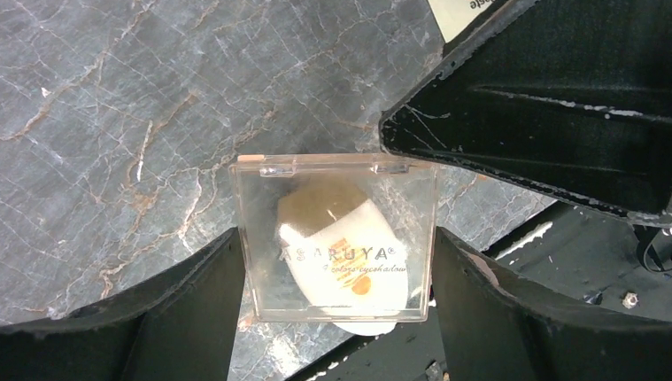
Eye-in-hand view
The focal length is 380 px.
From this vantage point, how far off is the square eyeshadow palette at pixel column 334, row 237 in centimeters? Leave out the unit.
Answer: 13.7
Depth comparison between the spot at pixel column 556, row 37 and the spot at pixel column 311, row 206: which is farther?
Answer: spot at pixel column 311, row 206
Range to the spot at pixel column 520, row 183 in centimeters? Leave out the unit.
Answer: 10.4
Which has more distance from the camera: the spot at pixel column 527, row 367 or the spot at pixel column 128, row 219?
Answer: spot at pixel column 128, row 219
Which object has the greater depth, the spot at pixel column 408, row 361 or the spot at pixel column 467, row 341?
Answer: spot at pixel column 408, row 361
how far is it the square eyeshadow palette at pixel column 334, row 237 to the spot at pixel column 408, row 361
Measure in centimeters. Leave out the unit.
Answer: 14.9
